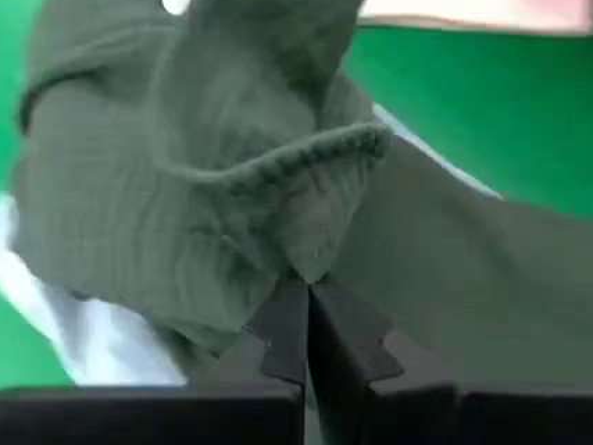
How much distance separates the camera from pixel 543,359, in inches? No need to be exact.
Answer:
About 9 in from the camera.
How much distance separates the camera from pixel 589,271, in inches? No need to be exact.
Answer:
About 9 in from the camera.
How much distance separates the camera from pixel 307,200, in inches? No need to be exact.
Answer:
About 5 in from the camera.
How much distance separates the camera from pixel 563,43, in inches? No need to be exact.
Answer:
About 13 in from the camera.
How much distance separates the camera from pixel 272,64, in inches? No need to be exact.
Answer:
About 6 in from the camera.
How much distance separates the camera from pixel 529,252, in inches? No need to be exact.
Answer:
About 10 in from the camera.
